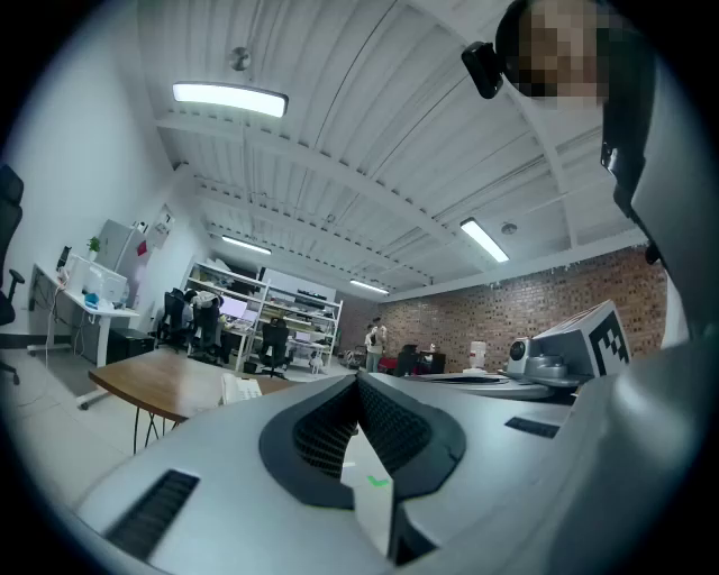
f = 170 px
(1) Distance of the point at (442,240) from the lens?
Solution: About 235.2 centimetres.
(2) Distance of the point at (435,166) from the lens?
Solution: About 151.8 centimetres.
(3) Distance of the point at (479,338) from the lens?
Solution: About 265.4 centimetres.
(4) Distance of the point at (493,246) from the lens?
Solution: About 185.5 centimetres.
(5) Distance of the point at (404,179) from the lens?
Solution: About 176.3 centimetres.
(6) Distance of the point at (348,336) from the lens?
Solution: About 653.4 centimetres.
